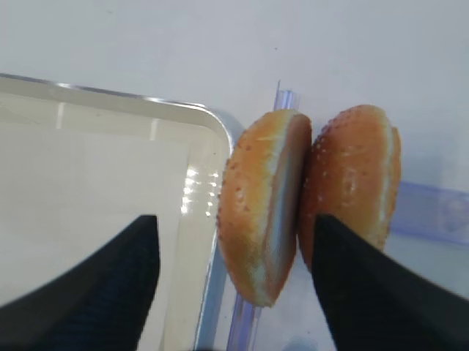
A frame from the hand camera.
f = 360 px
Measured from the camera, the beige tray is 24.6 cm away.
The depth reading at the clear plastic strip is 24.2 cm.
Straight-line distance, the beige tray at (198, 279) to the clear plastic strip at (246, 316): 4.0 cm.
